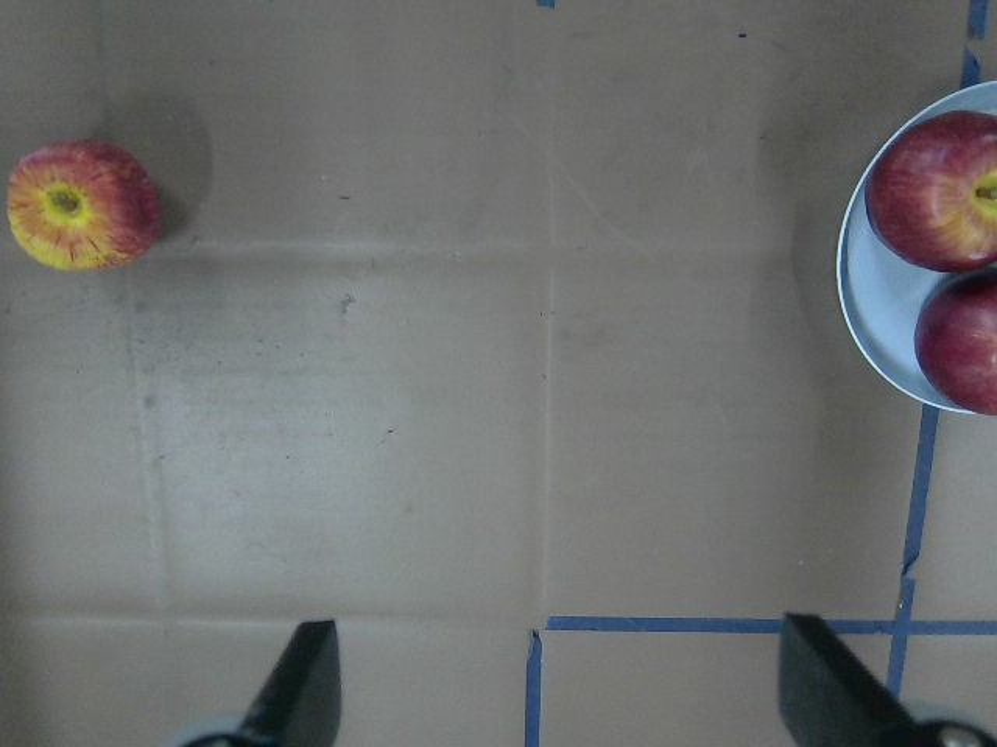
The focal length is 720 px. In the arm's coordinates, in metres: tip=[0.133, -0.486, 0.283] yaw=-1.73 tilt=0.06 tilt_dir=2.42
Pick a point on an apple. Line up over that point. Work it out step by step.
Apple: at (81, 195)
Where the gripper would land: (537, 403)
Gap right in the picture ≈ -0.228 m
Gap up in the picture ≈ 0.122 m
Picture right, in the arm's axes = (cos(yaw), sin(yaw)) = (cos(-1.73), sin(-1.73)) = (-0.159, -0.987)
Picture up, in the arm's axes = (-sin(yaw), cos(yaw)) = (0.987, -0.159)
Move = gap right · picture right + gap up · picture up = -0.228 · (-0.159, -0.987) + 0.122 · (0.987, -0.159) = (0.157, 0.206) m
Target = tip + move = (0.133, -0.486) + (0.157, 0.206) = (0.290, -0.280) m
Distance to move = √(0.157² + 0.206²) = 0.259 m
Lined up to begin with (within 0.02 m)? 0.259 ≥ 0.02, so no
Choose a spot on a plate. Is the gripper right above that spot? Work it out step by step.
Plate: at (884, 291)
Where the gripper would land: (537, 403)
Gap right in the picture ≈ 0.200 m
Gap up in the picture ≈ 0.065 m
Picture right, in the arm's axes = (cos(yaw), sin(yaw)) = (cos(-1.73), sin(-1.73)) = (-0.159, -0.987)
Picture up, in the arm's axes = (-sin(yaw), cos(yaw)) = (0.987, -0.159)
Move = gap right · picture right + gap up · picture up = 0.200 · (-0.159, -0.987) + 0.065 · (0.987, -0.159) = (0.032, -0.208) m
Target = tip + move = (0.133, -0.486) + (0.032, -0.208) = (0.165, -0.694) m
Distance to move = √(0.032² + (-0.208)²) = 0.210 m
Lined up (within 0.02 m)? 0.210 ≥ 0.02, so no
